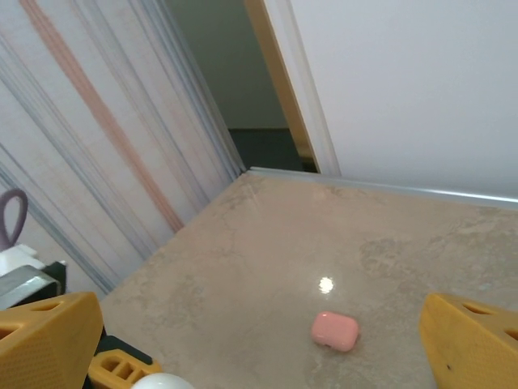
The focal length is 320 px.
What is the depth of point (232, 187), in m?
0.886
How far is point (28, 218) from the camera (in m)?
0.651
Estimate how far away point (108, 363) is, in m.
0.201
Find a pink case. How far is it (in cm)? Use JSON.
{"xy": [336, 331], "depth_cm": 41.2}
